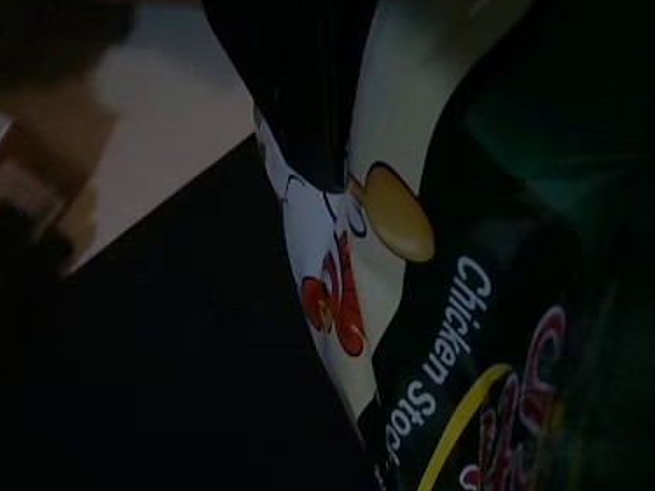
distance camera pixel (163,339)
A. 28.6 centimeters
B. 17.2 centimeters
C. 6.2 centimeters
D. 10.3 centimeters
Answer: D. 10.3 centimeters
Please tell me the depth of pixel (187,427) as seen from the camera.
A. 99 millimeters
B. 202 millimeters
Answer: A. 99 millimeters
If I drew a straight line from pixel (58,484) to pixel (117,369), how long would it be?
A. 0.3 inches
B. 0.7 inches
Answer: B. 0.7 inches
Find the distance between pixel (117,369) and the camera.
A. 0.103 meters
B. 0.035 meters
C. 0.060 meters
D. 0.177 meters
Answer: A. 0.103 meters
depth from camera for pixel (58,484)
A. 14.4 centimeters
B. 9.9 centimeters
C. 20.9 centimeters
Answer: B. 9.9 centimeters
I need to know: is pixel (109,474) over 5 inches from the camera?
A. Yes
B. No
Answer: B. No
